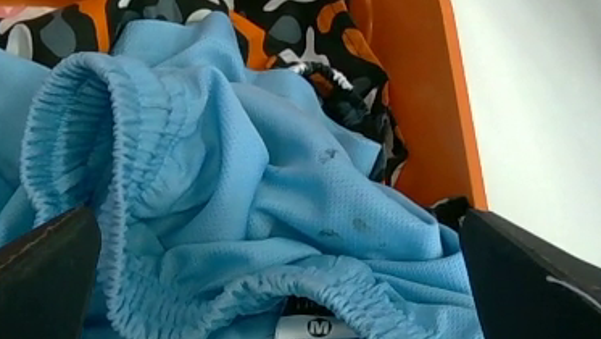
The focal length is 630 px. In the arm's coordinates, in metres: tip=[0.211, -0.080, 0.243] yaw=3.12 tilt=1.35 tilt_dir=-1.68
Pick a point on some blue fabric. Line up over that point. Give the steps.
Blue fabric: pixel (232, 199)
Going straight down, the gripper lands at: (196, 296)
Error right in the picture ≈ 0.013 m
Error up in the picture ≈ 0.040 m
Picture right, in the arm's axes = (cos(yaw), sin(yaw)) = (cos(3.12), sin(3.12)) = (-1.000, 0.022)
Picture up, in the arm's axes = (-sin(yaw), cos(yaw)) = (-0.022, -1.000)
Move = error right × picture right + error up × picture up = 0.013 × (-1.000, 0.022) + 0.040 × (-0.022, -1.000) = (-0.014, -0.040) m
Goal = tip + move = (0.211, -0.080) + (-0.014, -0.040) = (0.197, -0.120) m
Distance to move = √((-0.014)² + (-0.040)²) = 0.042 m
Lined up before moving (within 0.02 m)? 0.042 ≥ 0.02, so no
